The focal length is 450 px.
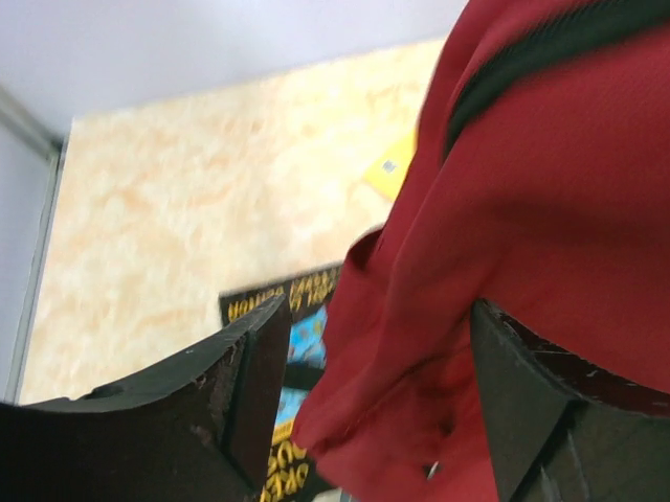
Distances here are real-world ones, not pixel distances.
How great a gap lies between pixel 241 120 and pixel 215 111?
45 mm

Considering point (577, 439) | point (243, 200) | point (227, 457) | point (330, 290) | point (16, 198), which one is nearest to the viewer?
point (577, 439)

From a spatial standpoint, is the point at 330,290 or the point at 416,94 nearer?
the point at 330,290

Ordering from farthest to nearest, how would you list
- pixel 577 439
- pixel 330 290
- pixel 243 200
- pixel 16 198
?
1. pixel 16 198
2. pixel 243 200
3. pixel 330 290
4. pixel 577 439

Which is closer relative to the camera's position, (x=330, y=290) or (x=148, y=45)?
(x=330, y=290)

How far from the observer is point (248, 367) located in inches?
4.14

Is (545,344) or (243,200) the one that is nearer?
(545,344)

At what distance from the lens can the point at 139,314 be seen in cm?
49.5

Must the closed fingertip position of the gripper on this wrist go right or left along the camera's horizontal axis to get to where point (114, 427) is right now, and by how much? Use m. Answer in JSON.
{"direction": "left", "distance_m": 0.040}

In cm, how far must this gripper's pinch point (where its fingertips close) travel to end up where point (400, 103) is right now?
46.6

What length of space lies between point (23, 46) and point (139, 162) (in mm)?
175

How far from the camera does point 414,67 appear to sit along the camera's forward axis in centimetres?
58.6

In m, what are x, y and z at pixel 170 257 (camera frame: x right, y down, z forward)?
(-0.182, 0.008, 0.521)

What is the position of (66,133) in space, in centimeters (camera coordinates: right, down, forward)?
(-37.5, -16.5, 66.7)

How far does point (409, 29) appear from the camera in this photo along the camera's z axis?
59.5 centimetres

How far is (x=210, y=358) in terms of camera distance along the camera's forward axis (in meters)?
0.09

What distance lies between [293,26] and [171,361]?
56.9cm

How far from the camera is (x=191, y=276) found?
505 mm

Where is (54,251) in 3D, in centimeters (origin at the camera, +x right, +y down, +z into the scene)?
(-32.5, 0.1, 55.7)

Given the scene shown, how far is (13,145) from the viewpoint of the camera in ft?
2.07

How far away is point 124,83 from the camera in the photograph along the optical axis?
618 mm

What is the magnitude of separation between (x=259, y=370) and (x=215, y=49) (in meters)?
0.57

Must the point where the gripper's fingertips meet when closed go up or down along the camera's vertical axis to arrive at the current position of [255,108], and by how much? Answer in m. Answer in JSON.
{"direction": "up", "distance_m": 0.207}

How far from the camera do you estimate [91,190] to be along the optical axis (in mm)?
593

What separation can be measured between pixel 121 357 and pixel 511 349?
1.521 ft

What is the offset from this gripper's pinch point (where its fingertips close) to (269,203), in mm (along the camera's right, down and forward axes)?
(-88, -74, 380)

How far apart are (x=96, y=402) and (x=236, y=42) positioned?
598mm
